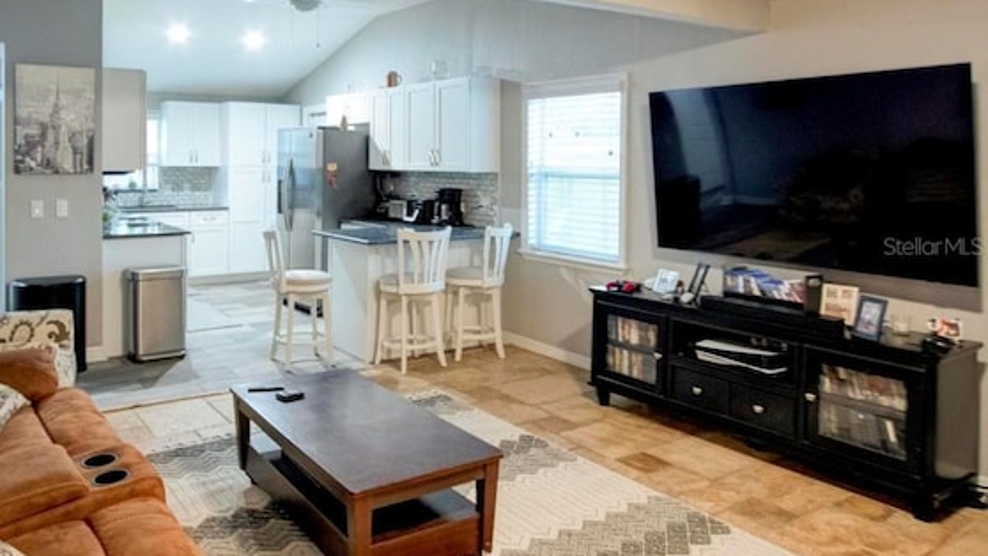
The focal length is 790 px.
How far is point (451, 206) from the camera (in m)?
6.875
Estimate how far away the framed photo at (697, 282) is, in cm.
456.6
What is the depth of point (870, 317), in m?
3.605
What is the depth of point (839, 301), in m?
3.791
